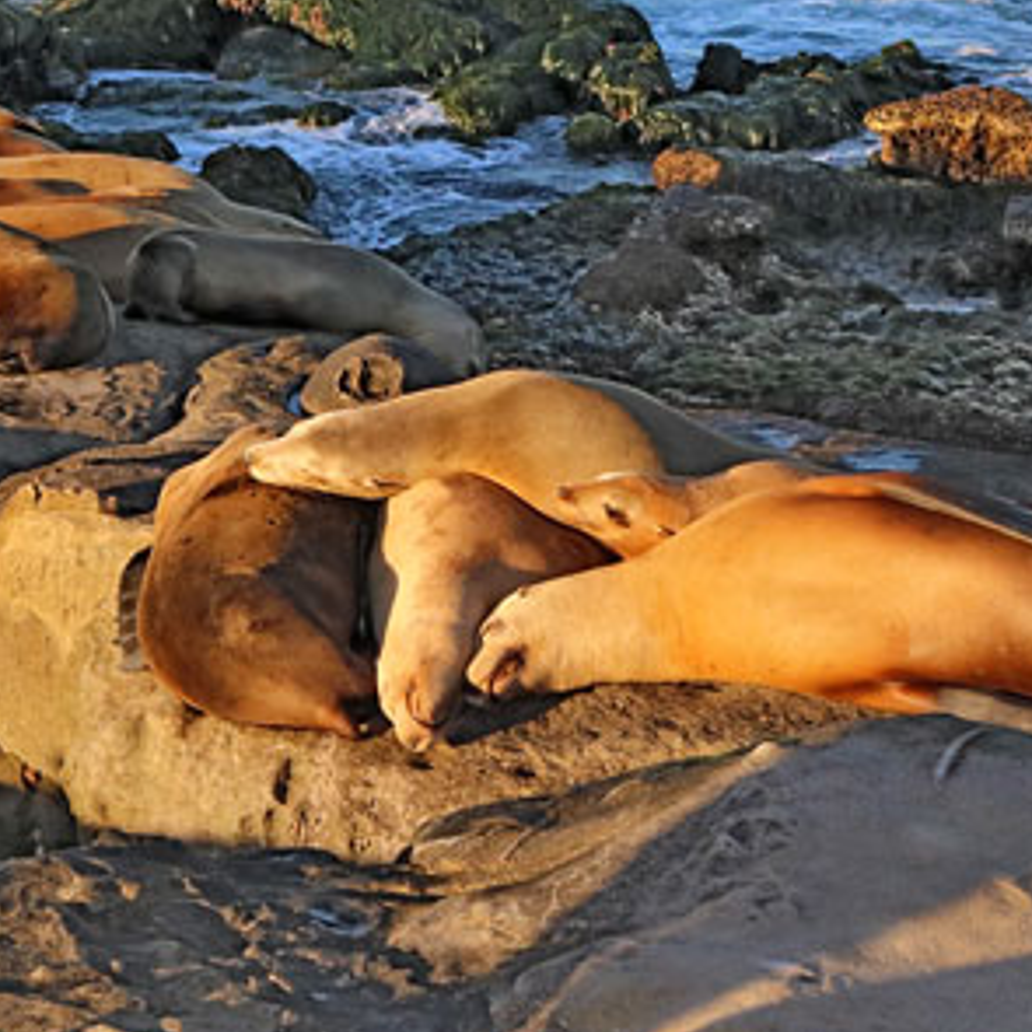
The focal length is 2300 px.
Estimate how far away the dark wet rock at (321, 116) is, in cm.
1278.1
